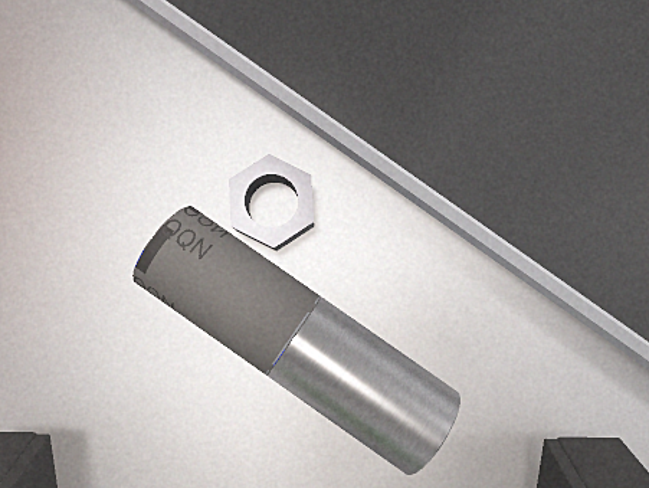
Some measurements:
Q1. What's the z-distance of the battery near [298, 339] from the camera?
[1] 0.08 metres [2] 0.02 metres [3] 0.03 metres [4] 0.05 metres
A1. [1]

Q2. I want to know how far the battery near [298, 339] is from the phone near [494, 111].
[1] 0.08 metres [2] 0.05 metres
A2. [2]

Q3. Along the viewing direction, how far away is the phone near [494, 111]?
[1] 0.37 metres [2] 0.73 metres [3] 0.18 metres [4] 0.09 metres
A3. [4]

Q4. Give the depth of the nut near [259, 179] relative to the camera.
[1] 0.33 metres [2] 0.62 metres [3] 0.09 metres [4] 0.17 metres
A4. [3]

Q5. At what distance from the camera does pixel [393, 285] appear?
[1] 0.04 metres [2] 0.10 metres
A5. [2]

